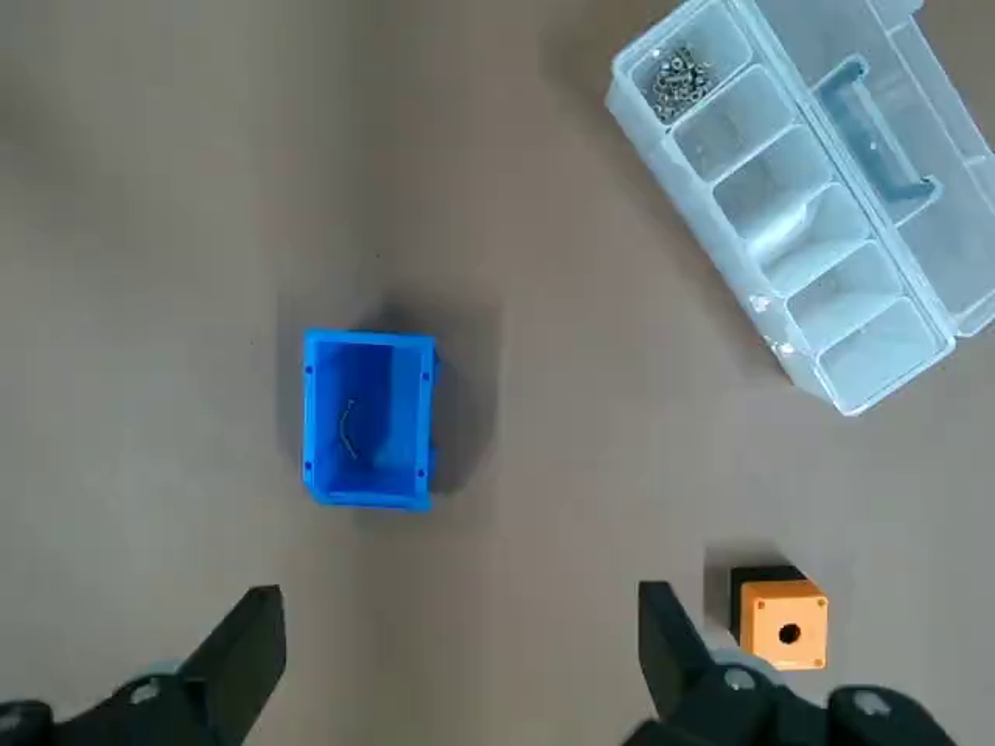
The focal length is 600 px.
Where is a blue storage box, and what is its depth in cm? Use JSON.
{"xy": [367, 457], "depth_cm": 61.8}
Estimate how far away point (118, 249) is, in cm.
59.2
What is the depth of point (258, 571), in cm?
64.3
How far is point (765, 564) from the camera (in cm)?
63.1
